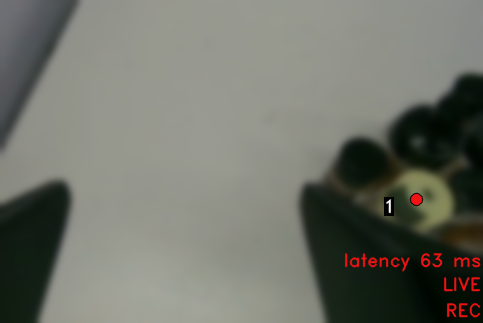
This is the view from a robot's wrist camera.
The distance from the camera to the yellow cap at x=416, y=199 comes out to 30.4 cm.
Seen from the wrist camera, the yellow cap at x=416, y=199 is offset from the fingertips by 17.6 cm right.
